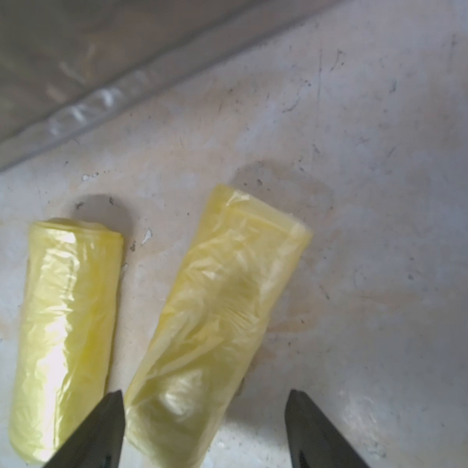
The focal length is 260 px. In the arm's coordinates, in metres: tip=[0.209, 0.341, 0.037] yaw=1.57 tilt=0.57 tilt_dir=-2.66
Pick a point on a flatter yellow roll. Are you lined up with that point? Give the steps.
Flatter yellow roll: pixel (218, 320)
Going straight down, the gripper lands at: (208, 397)
Error right in the image ≈ 0.005 m
Error up in the image ≈ 0.026 m
Image right, in the arm's axes = (cos(yaw), sin(yaw)) = (cos(1.57), sin(1.57)) = (0.001, 1.000)
Image up, in the arm's axes = (-sin(yaw), cos(yaw)) = (-1.000, 0.001)
Move = error right × image right + error up × image up = 0.005 × (0.001, 1.000) + 0.026 × (-1.000, 0.001) = (-0.026, 0.005) m
Target = tip + move = (0.209, 0.341) + (-0.026, 0.005) = (0.183, 0.346) m
Length of the move = √((-0.026)² + 0.005²) = 0.026 m
Lined up (within 0.02 m)? 0.026 ≥ 0.02, so no
